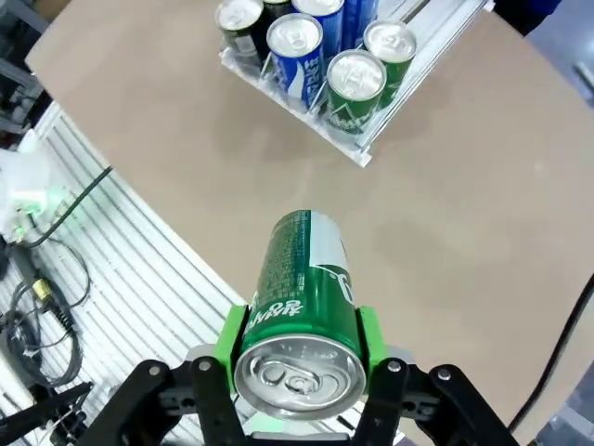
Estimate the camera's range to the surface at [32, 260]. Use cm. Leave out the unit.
55.7
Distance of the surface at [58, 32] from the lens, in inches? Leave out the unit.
18.2
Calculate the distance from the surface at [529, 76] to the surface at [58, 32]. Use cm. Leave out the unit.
85.8
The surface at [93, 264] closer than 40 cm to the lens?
no
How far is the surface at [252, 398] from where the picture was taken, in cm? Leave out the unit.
11.9
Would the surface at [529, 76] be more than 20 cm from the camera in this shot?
yes
